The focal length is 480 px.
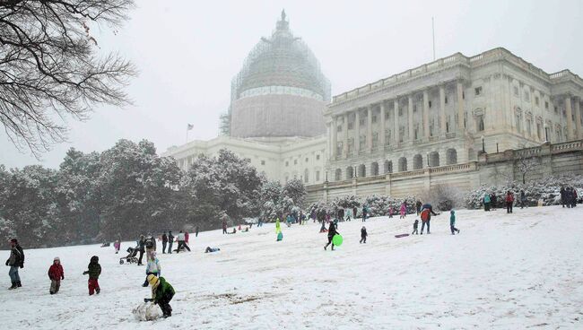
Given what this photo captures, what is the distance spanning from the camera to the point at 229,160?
63375 mm

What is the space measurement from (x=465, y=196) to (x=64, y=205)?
4936 centimetres

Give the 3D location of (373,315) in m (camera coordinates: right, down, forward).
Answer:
(1.77, 3.24, 10.30)

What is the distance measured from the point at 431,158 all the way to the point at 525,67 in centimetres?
1863

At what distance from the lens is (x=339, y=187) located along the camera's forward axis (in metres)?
58.5

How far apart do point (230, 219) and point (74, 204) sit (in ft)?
68.0

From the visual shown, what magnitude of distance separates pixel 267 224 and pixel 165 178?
15540mm

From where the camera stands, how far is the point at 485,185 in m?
42.7

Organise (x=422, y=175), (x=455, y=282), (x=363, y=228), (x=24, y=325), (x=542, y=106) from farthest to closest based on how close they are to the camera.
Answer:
(x=542, y=106) → (x=422, y=175) → (x=363, y=228) → (x=455, y=282) → (x=24, y=325)

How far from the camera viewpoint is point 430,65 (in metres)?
71.6

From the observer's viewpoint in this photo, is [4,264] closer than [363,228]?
No

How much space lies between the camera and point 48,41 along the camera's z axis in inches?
539

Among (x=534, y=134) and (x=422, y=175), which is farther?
(x=534, y=134)

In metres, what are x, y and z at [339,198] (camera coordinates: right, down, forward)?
(5.43, 3.81, 54.12)

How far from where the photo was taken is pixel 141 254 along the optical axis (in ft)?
76.2

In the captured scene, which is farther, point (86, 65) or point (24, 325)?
point (86, 65)

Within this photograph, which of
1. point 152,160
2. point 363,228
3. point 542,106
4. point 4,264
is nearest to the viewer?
point 363,228

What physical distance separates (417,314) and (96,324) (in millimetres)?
7130

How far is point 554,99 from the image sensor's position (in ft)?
247

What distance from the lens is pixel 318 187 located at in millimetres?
61469

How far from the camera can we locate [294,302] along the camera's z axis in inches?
461

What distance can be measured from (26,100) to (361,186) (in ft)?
149

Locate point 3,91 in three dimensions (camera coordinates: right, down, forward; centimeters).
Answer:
(-854, -219, 1416)
